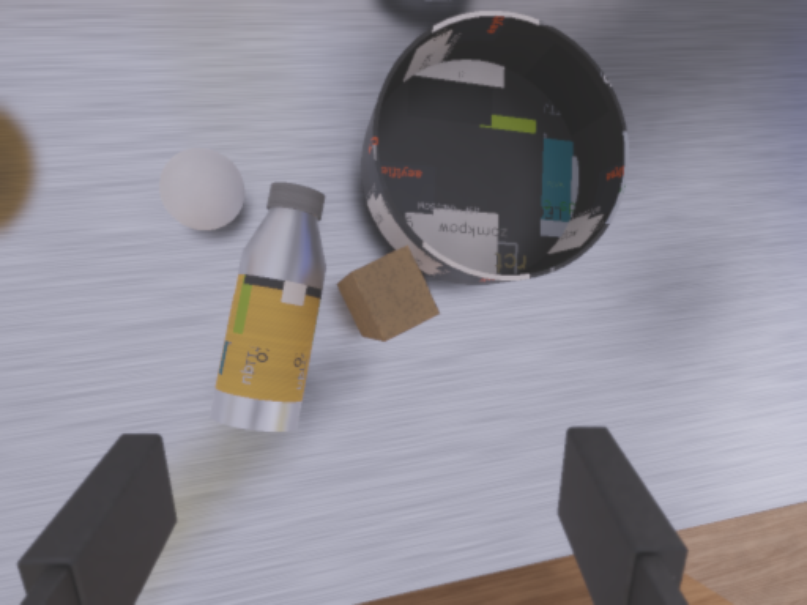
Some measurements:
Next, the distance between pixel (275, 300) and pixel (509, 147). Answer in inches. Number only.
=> 7.1
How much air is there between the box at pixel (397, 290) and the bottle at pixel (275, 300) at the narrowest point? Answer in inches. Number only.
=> 0.3
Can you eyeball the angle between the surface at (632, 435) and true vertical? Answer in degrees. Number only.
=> 90
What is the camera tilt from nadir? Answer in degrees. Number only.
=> 12
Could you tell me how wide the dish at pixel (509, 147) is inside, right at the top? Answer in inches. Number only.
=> 5.5
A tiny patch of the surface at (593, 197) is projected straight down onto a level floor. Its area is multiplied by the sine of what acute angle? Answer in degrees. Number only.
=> 1
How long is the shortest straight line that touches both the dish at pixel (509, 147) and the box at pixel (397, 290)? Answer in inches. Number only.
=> 0.5
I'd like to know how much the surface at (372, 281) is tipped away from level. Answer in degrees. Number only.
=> 0
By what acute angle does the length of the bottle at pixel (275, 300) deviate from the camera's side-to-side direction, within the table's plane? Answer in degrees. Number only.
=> 80
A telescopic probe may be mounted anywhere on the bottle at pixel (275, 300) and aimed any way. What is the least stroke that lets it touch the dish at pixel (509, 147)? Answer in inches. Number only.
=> 1.0
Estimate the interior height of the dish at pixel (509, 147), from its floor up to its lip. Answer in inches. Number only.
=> 2.0
